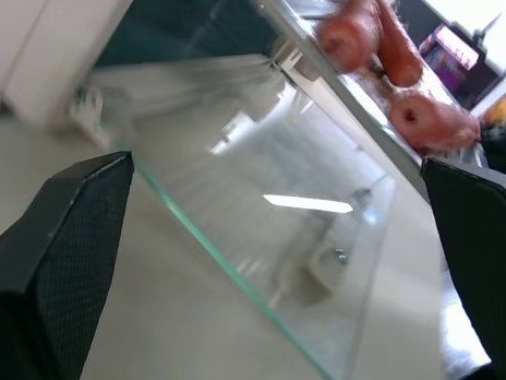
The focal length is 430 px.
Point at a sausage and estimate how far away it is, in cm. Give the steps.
Pixel: (433, 125)
Edge pixels: (423, 151), (441, 103)
Span in pixels = sqrt((441 - 423)^2 + (151 - 103)^2) = 51 px
Physical span: about 2.2 cm
Depth = focal length * physical span / span in pixels = 430 * 2.2 / 51 = 18.5 cm
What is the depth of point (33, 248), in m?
0.061
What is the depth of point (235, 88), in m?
0.354
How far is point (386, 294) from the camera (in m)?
0.281
